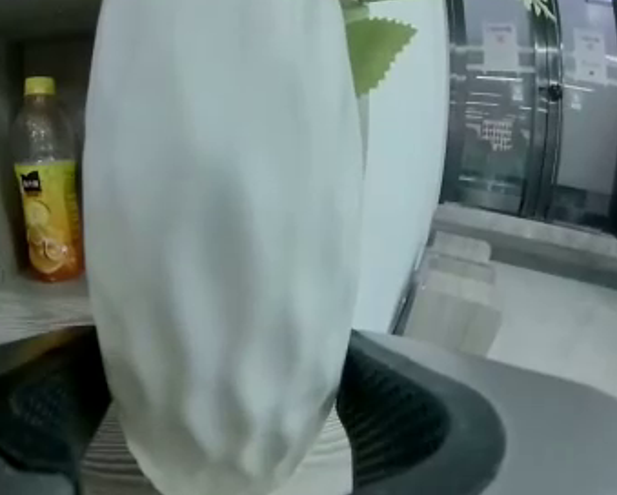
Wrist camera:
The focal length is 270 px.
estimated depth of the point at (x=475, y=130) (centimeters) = 230.3
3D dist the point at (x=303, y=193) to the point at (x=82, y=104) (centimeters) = 31.9
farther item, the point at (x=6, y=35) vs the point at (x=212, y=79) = point at (x=6, y=35)
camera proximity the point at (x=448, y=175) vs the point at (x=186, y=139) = point at (x=186, y=139)
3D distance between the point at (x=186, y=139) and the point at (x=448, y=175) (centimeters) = 289.4
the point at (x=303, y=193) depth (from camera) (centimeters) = 5.7
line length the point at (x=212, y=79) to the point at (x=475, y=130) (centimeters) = 291.2
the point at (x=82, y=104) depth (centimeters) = 20.7
